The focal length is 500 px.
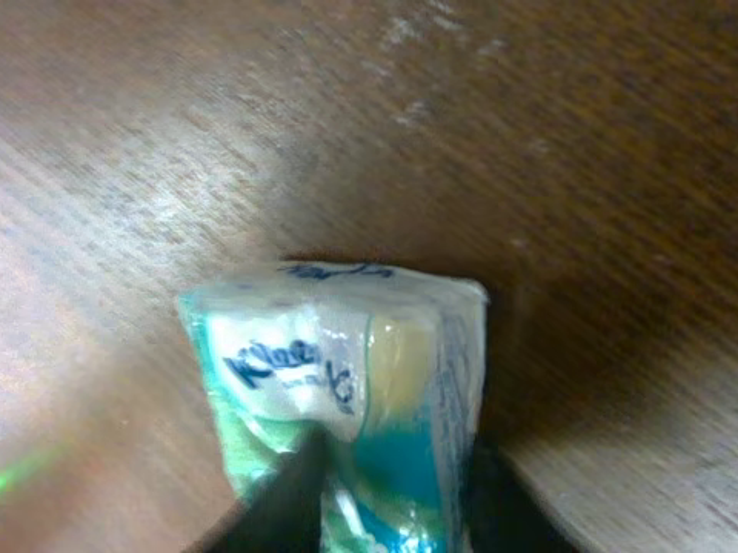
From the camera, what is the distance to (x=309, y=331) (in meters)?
0.080

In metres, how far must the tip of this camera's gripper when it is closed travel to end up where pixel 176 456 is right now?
0.091

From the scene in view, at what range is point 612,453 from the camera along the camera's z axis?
0.276ft

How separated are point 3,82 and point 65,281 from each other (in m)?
0.058

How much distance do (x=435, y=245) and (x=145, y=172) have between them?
0.077 m

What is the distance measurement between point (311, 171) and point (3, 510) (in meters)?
0.263

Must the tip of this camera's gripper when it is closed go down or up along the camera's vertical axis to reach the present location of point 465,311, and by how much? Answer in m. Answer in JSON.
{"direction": "up", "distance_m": 0.029}

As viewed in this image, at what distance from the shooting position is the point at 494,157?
0.262 feet

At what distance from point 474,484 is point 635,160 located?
0.055 metres

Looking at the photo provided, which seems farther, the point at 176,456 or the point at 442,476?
the point at 176,456

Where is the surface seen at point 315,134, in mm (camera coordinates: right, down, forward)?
(-10, -27, 96)

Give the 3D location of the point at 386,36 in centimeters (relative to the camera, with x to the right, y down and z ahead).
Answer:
(0.3, -4.0, 8.3)

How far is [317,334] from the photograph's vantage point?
0.079 metres

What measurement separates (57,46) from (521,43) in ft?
0.378

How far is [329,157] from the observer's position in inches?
3.76

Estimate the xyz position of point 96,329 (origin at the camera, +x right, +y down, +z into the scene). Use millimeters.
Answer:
(-83, 16, 157)

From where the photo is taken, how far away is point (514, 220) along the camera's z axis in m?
0.081

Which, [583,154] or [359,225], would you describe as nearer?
[583,154]

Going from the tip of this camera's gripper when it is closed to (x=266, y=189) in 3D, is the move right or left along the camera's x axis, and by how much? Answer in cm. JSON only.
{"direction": "left", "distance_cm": 2.6}

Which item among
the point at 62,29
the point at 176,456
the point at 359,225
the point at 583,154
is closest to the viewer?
the point at 583,154

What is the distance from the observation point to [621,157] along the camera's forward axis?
7.0 centimetres

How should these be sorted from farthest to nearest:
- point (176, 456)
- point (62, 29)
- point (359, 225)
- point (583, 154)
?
1. point (176, 456)
2. point (62, 29)
3. point (359, 225)
4. point (583, 154)

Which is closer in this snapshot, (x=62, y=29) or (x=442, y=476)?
(x=442, y=476)

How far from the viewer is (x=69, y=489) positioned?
0.672 feet

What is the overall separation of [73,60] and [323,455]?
112 mm

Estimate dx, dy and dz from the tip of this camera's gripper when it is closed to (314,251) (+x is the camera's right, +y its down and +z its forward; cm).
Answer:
(-1.6, -4.0, 0.9)

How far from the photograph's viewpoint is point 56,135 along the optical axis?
13.7 centimetres
